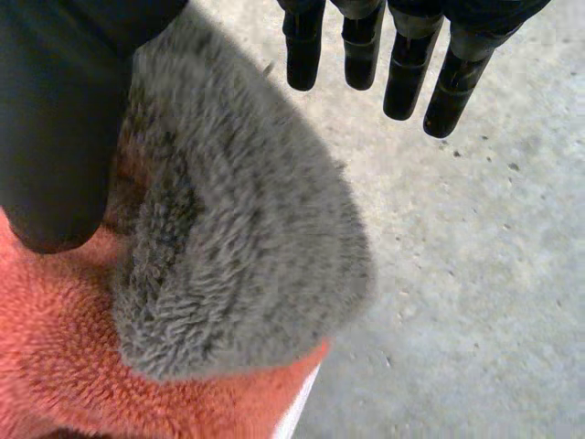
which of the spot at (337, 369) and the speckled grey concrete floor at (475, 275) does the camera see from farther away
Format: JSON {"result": "spot at (337, 369)"}
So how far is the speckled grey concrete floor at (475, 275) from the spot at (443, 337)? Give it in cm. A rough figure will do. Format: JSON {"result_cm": 10}
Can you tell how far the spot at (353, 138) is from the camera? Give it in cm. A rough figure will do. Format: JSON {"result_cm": 53}
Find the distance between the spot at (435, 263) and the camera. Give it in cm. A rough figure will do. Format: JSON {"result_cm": 52}
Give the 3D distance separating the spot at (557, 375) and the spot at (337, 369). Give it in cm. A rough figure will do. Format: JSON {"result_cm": 31}
